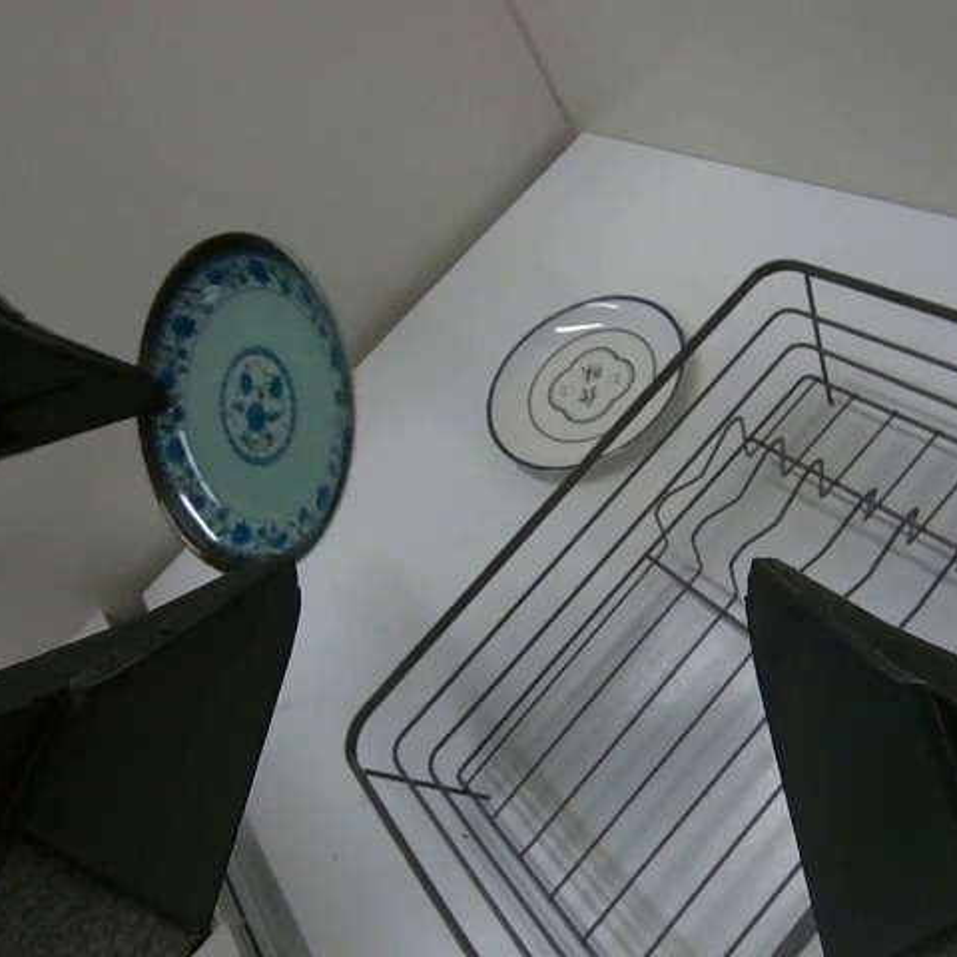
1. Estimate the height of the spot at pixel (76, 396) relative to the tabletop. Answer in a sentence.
Its height is 31.8 centimetres.
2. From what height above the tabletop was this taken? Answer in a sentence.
The camera is at 46.8 centimetres.
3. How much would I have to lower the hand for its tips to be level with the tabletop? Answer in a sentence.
The tips are 35.2 centimetres up.
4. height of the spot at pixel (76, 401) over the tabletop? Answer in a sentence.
It's 31.6 centimetres up.
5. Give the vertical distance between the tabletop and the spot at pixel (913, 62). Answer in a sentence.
Its height is 12.9 centimetres.
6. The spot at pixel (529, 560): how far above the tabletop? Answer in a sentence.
It's 0.0 centimetres up.
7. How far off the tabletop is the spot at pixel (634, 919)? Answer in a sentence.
It's 0.0 centimetres up.
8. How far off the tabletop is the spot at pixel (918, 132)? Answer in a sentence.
Its height is 7.4 centimetres.
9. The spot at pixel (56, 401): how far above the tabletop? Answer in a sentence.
Its height is 32.2 centimetres.
